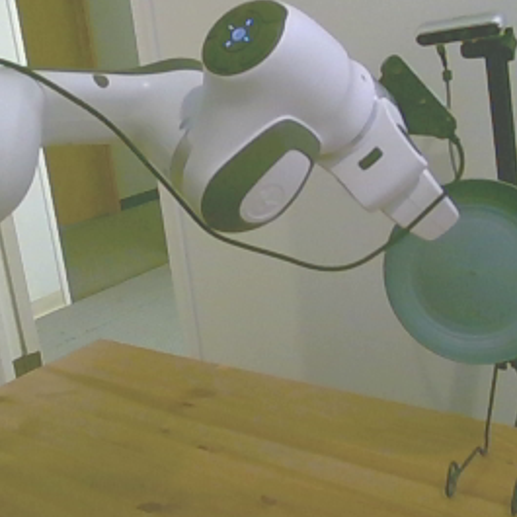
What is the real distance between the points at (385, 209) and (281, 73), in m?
0.17
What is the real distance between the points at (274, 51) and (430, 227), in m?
0.23
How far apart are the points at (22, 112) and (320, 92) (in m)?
0.22
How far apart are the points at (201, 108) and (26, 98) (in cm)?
14.1
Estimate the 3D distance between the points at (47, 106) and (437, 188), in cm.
32.1
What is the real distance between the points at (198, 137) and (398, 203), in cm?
18.2
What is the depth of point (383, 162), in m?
0.62
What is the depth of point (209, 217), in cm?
59.7
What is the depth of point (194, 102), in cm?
61.9
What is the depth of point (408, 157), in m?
0.61
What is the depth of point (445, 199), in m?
0.64
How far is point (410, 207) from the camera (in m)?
0.64
